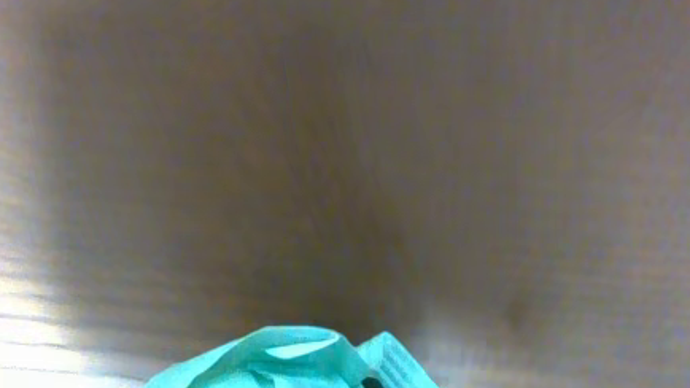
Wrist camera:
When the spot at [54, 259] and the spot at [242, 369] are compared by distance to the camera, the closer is the spot at [242, 369].
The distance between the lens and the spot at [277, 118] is 104 mm.
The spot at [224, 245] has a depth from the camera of 108 mm.
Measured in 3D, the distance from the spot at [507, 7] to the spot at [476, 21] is 7 mm.
